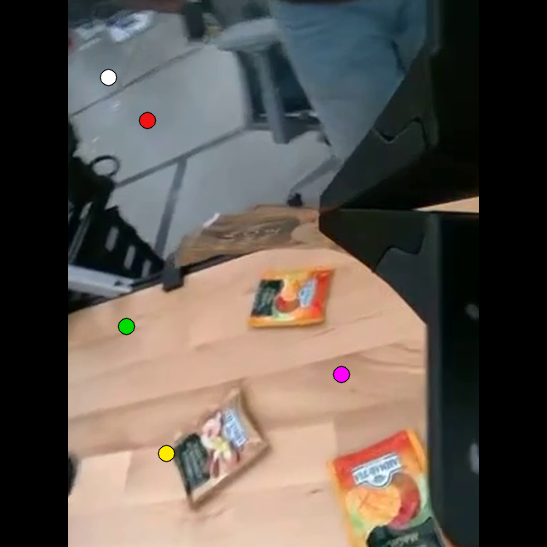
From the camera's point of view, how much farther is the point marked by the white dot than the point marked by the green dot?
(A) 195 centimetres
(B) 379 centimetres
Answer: (B)
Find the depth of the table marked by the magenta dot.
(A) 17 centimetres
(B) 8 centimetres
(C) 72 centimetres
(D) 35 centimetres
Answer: (D)
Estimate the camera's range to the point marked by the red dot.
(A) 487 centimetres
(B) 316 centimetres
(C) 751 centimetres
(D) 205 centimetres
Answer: (B)
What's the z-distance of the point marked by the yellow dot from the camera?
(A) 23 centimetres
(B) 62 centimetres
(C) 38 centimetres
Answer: (C)
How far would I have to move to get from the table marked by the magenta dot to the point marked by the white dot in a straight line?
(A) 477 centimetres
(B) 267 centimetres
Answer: (A)
